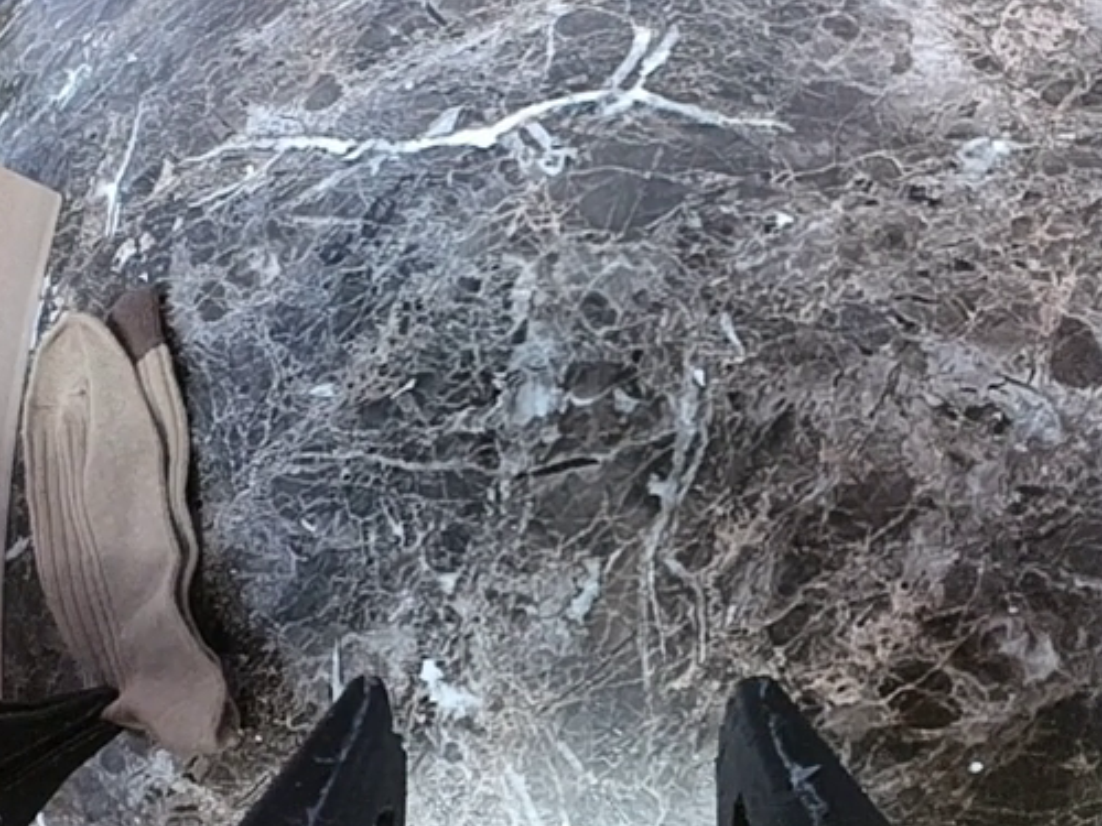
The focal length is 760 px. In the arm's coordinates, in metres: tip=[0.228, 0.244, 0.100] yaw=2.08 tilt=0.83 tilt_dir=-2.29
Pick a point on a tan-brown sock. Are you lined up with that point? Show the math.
Tan-brown sock: pixel (137, 316)
Spot straight below the gripper: (704, 610)
Gap right in the picture ≈ -0.210 m
Gap up in the picture ≈ 0.096 m
Picture right, in the arm's axes = (cos(yaw), sin(yaw)) = (cos(2.08), sin(2.08)) = (-0.487, 0.873)
Picture up, in the arm's axes = (-sin(yaw), cos(yaw)) = (-0.873, -0.487)
Move = gap right × picture right + gap up × picture up = -0.210 × (-0.487, 0.873) + 0.096 × (-0.873, -0.487) = (0.018, -0.230) m
Target = tip + move = (0.228, 0.244) + (0.018, -0.230) = (0.246, 0.014) m
Length of the move = √(0.018² + (-0.230)²) = 0.231 m
Lined up (within 0.02 m)? 0.231 ≥ 0.02, so no
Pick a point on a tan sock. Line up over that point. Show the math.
Tan sock: pixel (98, 492)
Spot straight below the gripper: (704, 610)
Gap right in the picture ≈ -0.210 m
Gap up in the picture ≈ 0.027 m
Picture right, in the arm's axes = (cos(yaw), sin(yaw)) = (cos(2.08), sin(2.08)) = (-0.487, 0.873)
Picture up, in the arm's axes = (-sin(yaw), cos(yaw)) = (-0.873, -0.487)
Move = gap right × picture right + gap up × picture up = -0.210 × (-0.487, 0.873) + 0.027 × (-0.873, -0.487) = (0.079, -0.196) m
Target = tip + move = (0.228, 0.244) + (0.079, -0.196) = (0.307, 0.048) m
Length of the move = √(0.079² + (-0.196)²) = 0.211 m
Lined up before moving (within 0.02 m)? 0.211 ≥ 0.02, so no
